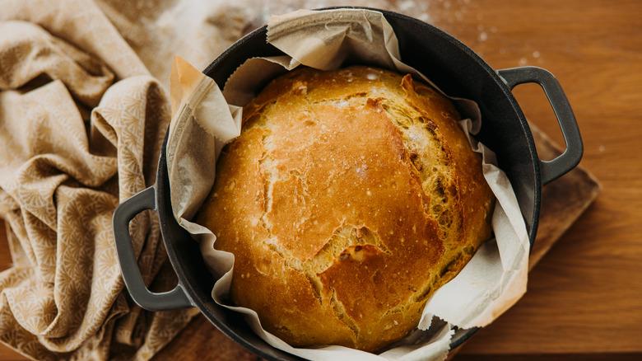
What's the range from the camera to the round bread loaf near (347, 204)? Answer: 47.3 centimeters.
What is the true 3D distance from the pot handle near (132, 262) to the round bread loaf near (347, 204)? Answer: 15.6 centimeters.
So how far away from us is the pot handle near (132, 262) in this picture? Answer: 47.3 centimeters.
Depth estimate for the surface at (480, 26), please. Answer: 66.0 centimeters.
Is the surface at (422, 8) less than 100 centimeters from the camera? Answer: Yes.
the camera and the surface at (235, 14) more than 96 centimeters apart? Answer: No.
